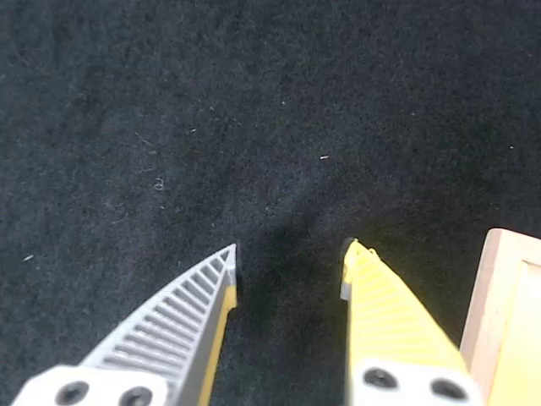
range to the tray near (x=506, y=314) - 148 mm.
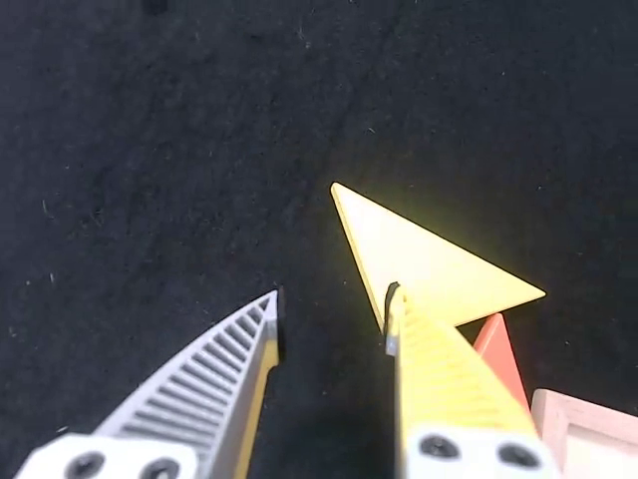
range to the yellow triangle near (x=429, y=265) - 172 mm.
